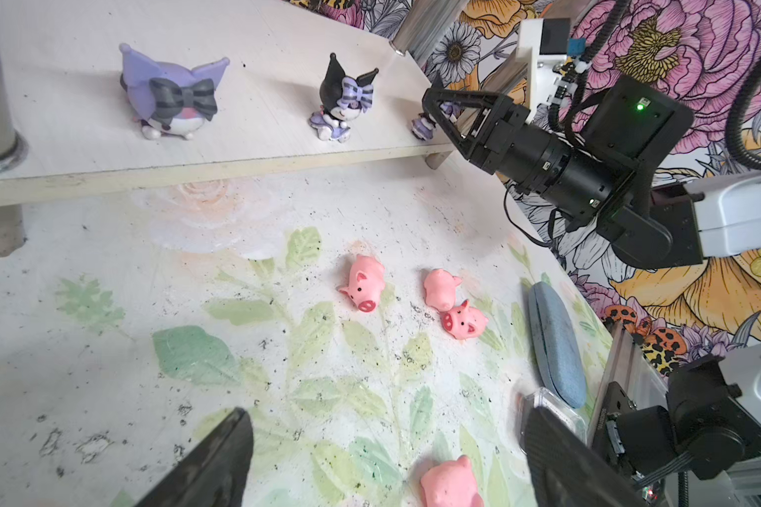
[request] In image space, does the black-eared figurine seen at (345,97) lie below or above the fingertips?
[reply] above
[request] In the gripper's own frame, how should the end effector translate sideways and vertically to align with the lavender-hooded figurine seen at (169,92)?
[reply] 10.3 cm left, 7.5 cm up
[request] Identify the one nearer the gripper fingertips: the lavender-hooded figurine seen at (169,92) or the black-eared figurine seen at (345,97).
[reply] the lavender-hooded figurine
